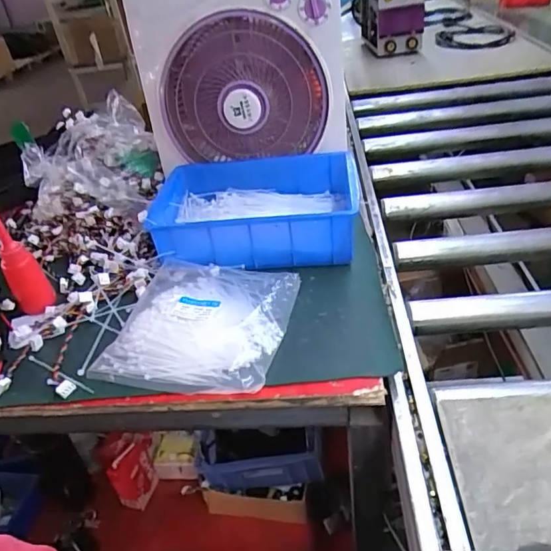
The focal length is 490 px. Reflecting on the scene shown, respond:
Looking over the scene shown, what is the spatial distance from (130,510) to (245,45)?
0.820m

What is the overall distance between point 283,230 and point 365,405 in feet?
0.811

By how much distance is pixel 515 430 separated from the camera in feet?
1.551

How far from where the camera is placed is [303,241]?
0.653m

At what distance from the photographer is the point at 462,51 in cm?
166.7

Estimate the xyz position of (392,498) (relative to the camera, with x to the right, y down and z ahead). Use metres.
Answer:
(0.138, 0.264, 0.576)

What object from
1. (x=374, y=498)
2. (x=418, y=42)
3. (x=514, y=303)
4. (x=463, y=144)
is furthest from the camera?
(x=418, y=42)

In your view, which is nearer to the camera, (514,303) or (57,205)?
(514,303)

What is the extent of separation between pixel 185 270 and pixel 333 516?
475 millimetres

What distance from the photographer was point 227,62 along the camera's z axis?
0.723 meters

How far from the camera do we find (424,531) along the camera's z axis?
0.418 m

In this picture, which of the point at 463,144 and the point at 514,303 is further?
the point at 463,144

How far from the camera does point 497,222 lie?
2.966 ft

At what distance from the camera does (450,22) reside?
201.0cm

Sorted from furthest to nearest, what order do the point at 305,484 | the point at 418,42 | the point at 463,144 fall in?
the point at 418,42 > the point at 463,144 > the point at 305,484

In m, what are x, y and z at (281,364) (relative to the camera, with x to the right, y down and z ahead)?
(0.007, 0.098, 0.538)

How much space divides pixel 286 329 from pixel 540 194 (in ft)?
1.879

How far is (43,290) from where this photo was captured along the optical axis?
648 millimetres

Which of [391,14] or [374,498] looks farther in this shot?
[391,14]

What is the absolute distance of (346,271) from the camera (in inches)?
26.40

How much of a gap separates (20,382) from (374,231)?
54.3 centimetres

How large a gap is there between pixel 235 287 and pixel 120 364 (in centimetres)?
17.4

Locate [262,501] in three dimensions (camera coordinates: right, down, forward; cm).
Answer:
(-2.1, 37.0, 79.9)
